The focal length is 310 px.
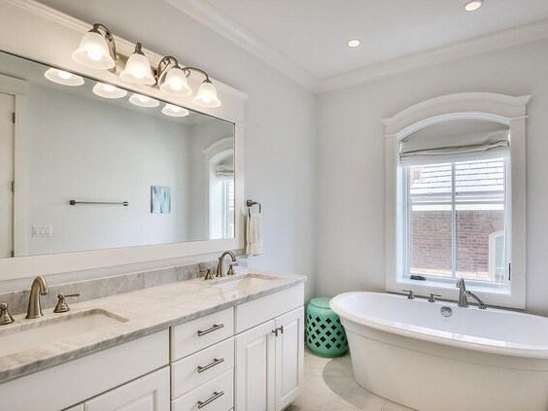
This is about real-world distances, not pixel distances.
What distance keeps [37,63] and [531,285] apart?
3.56 meters

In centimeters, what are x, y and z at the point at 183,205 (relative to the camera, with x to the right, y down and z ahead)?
(-62, 0, 213)

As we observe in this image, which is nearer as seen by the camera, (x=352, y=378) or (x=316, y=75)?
(x=352, y=378)

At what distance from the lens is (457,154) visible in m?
2.89

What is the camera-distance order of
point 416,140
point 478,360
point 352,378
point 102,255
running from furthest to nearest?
1. point 416,140
2. point 352,378
3. point 478,360
4. point 102,255

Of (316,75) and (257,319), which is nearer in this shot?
(257,319)

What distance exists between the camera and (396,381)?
230 centimetres

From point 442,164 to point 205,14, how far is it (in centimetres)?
246

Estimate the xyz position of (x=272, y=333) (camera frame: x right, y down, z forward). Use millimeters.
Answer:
(-10, 780, 1915)

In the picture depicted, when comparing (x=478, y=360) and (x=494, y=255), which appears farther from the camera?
(x=494, y=255)

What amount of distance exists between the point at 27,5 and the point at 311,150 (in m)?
2.62

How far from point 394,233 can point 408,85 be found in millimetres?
1433

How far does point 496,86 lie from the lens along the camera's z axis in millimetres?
2650

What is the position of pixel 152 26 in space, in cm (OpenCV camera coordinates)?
(-75, -109, 192)

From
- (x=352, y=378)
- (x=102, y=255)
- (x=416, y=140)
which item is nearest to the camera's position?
(x=102, y=255)

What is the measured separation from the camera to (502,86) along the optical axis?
263cm

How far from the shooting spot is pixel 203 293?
1.73 meters

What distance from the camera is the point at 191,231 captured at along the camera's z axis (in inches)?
85.1

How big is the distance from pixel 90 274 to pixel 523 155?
125 inches

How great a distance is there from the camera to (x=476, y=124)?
9.37 ft

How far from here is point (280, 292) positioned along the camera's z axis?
201cm

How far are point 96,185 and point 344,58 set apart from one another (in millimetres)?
2454

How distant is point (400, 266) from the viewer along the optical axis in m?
3.14
